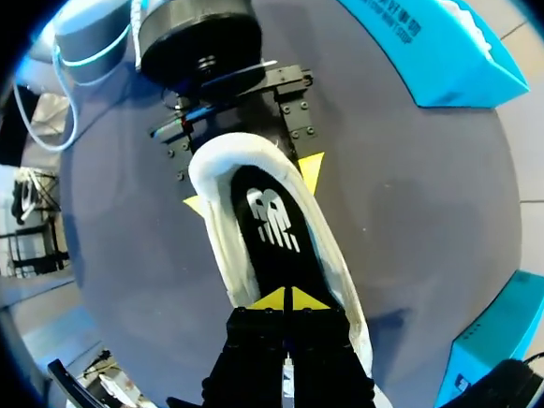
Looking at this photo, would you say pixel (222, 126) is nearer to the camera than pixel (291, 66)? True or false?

False

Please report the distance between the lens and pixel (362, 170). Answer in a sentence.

Its depth is about 19.5 cm.

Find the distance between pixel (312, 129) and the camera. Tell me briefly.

Roughly 13.9 cm from the viewpoint.

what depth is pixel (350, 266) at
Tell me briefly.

Around 19.3 cm.

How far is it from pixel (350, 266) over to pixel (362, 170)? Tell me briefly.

About 10.5 cm, straight-line.

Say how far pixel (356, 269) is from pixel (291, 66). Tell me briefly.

Roughly 20.3 cm.

